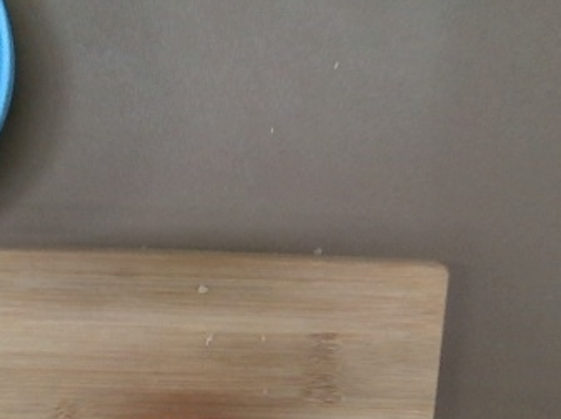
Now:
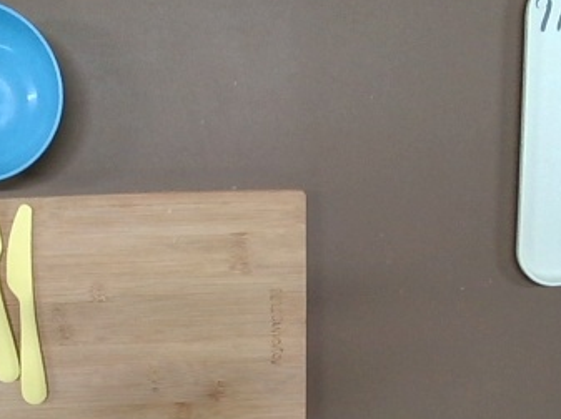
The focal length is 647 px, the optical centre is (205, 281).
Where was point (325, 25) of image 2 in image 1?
out of view
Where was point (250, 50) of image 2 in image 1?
[369, 7]
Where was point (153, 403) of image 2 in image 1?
out of view
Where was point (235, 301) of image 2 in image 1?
out of view
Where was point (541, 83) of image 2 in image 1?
out of view
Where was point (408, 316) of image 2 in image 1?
out of view
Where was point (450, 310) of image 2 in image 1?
out of view
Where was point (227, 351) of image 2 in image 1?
out of view
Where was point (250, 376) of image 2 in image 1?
out of view
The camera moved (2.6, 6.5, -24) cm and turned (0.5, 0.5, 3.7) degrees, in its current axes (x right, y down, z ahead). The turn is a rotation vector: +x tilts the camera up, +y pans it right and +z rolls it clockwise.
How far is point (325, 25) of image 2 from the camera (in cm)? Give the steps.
In image 1: out of view, so can't triangulate
Depth by eye ≈ 53.1 cm
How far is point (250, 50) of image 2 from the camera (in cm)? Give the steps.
In image 1: (369, 7)
Lens distortion: small
With the camera's turn undone = (369, 7) rotated by (-0.5, -0.5, -3.7) degrees = (345, 4)
Parallax in x = 345 − 250 = 95 px
Pixels from centre = 345 − 205 = 140 px
Depth = (focal length × move right − pixels from centre × move ahead) / parallax = (647 × 2.6 − 140 × (-24)) / 95 = (1682.2 − (-3360)) / 95 = 5042.2 / 95 = 53.1 cm
